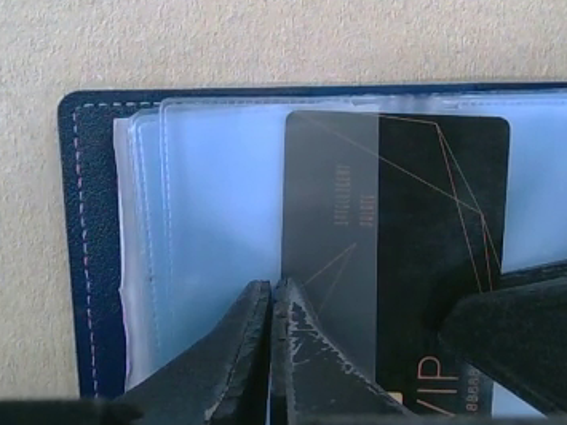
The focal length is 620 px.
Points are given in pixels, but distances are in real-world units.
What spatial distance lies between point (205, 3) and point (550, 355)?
11.0cm

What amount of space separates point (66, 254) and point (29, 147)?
0.086 feet

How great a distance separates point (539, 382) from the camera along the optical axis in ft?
0.429

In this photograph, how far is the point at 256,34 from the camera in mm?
150

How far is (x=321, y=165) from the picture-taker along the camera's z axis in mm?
148

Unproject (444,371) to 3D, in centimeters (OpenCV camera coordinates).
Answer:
(4.1, 4.0, 15.6)

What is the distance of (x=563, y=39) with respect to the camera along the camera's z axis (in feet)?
0.540

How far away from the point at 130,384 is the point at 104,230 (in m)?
0.037

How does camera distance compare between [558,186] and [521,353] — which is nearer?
[521,353]

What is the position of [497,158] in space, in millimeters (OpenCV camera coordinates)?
(54, -13, 153)

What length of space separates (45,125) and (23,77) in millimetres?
12

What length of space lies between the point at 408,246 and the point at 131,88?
0.076 m

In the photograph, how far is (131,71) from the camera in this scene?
146mm

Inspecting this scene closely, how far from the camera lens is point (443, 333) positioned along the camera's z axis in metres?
0.149

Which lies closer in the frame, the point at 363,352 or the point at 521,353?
the point at 521,353

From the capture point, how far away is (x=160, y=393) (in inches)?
3.19

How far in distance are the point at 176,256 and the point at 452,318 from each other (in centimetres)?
6.6

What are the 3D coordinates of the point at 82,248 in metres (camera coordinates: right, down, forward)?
(-0.047, 0.008, 0.147)

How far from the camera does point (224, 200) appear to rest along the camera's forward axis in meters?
0.147

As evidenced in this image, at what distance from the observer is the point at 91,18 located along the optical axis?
5.61 inches
